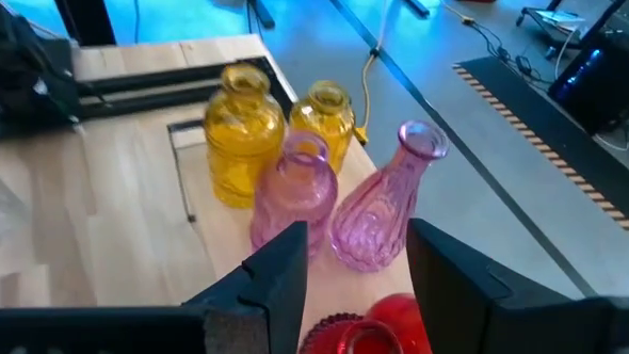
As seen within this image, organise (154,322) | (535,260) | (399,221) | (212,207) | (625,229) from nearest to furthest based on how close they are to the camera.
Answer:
(154,322)
(399,221)
(212,207)
(535,260)
(625,229)

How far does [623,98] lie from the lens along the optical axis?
2.049 m

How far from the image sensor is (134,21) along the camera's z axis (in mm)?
2127

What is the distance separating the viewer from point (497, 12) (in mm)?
3195

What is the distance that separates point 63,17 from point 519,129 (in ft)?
7.583

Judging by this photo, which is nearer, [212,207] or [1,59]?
[212,207]

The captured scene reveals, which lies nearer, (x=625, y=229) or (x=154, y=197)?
(x=154, y=197)

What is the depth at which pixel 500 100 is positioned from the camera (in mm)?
2293

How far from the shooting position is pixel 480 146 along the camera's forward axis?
1974 mm

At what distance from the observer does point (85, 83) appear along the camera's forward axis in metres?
0.559

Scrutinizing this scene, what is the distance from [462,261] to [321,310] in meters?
0.233

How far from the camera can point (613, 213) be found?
1.828 metres

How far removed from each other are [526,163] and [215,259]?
212.6cm

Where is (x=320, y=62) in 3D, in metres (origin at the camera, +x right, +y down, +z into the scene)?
(0.040, -0.739, 2.225)

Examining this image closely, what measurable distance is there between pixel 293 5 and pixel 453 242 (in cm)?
284.0

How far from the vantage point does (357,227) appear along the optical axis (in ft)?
0.950

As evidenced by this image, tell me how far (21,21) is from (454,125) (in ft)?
6.626

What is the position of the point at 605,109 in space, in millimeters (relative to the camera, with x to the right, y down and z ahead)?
(1885, -439, 2151)

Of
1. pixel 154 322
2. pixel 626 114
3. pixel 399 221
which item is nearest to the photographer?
pixel 154 322

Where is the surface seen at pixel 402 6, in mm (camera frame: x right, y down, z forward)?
(755, -1458, 2915)

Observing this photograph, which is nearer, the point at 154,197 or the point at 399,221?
the point at 399,221

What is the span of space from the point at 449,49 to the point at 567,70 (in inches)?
32.49

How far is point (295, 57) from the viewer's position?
220.9cm
